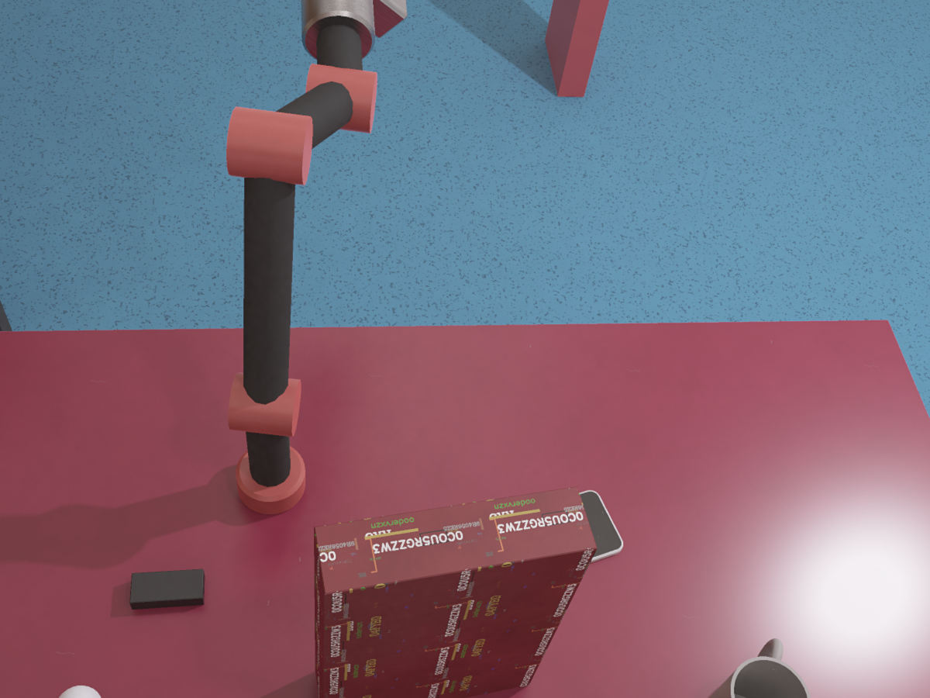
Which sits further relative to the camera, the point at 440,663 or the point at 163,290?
the point at 163,290

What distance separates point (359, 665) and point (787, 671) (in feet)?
1.252

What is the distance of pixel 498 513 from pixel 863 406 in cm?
65.1

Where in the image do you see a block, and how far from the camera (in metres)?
(167, 589), 0.975 metres

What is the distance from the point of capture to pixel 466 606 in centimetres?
77.2

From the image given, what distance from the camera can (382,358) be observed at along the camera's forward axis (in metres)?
1.180

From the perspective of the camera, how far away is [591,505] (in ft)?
3.575

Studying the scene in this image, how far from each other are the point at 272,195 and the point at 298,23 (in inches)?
73.84

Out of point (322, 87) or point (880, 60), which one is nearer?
point (322, 87)

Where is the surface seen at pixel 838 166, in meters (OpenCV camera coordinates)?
(0.881, -0.431, 2.447)

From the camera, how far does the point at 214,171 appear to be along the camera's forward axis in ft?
7.249

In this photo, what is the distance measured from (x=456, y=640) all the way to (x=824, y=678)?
1.363ft

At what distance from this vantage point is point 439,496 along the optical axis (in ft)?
3.558

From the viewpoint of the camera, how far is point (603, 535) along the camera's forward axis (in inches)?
42.14

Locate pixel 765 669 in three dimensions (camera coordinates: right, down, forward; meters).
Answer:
(0.270, 0.289, 0.934)

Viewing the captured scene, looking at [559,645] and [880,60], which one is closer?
[559,645]

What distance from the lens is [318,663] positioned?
0.877 m

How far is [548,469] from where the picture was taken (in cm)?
111.9
